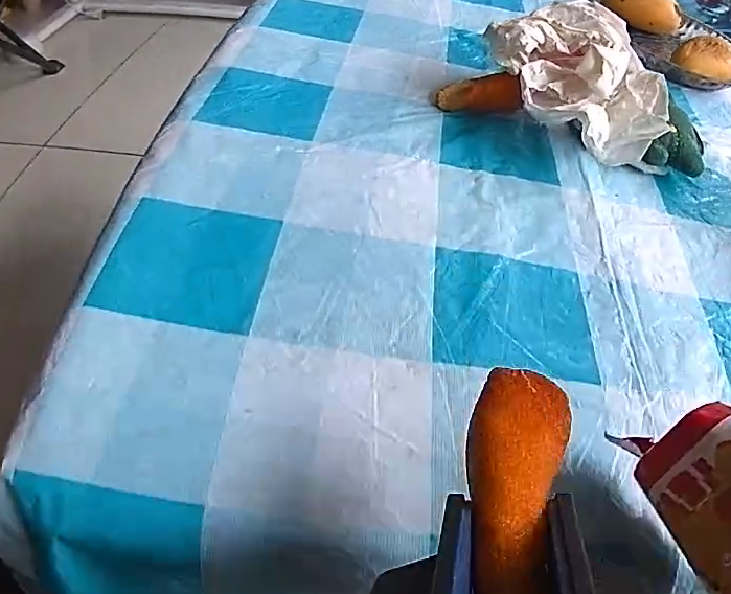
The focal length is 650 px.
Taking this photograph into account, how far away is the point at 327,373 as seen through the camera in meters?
0.18

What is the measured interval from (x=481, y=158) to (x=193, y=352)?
0.16 meters

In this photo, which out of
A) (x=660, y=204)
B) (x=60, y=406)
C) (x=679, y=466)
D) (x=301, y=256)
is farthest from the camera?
(x=660, y=204)

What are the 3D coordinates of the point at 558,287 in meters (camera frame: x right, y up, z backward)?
(0.069, 0.004, -0.223)

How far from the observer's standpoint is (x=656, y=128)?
0.887 ft

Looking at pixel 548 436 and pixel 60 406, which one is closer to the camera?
pixel 548 436

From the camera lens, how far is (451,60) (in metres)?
0.35

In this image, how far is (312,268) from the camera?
0.701 ft

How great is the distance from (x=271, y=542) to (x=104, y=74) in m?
1.24

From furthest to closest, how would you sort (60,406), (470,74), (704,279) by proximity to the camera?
(470,74) > (704,279) > (60,406)

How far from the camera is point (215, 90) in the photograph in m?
0.29

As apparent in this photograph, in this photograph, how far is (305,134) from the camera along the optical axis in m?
0.27

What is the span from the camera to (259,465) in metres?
0.16

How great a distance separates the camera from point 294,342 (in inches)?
7.47

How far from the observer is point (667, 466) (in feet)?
0.46

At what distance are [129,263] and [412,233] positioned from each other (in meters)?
0.10

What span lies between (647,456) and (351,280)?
108 millimetres

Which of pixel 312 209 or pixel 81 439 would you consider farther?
pixel 312 209

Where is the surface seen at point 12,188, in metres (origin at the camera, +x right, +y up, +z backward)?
(-0.567, 0.177, -0.903)

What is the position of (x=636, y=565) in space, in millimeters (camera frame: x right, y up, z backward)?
(69, -70, -147)

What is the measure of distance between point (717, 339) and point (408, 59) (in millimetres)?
224

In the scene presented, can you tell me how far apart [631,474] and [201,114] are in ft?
0.74

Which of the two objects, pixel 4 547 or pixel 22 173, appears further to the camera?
pixel 22 173
